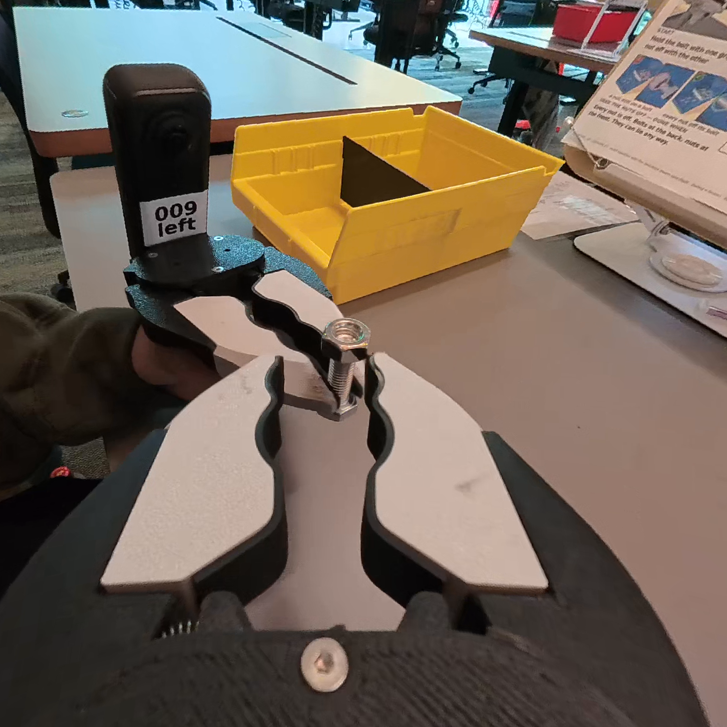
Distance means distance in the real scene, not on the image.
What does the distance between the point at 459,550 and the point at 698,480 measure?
13.13 inches

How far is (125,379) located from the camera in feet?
0.793

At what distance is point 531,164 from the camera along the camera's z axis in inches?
19.11

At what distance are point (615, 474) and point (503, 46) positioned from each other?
2268 millimetres

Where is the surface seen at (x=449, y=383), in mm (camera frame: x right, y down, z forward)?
(69, 20, 348)

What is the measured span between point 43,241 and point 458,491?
215.1 cm

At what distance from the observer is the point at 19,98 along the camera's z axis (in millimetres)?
806

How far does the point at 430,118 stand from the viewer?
57.0 centimetres

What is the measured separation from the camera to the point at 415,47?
134.22 inches

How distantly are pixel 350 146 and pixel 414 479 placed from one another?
19.85 inches

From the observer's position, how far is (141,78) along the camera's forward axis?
16.9 centimetres

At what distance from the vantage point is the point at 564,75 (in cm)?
201.2

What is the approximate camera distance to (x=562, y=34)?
2.031 meters

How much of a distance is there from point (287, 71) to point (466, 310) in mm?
782

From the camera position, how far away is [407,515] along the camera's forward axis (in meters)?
0.073

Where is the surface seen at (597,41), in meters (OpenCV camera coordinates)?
(0.996, -1.383, 1.953)

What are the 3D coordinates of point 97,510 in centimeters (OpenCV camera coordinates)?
(-4.9, 2.7, 6.8)
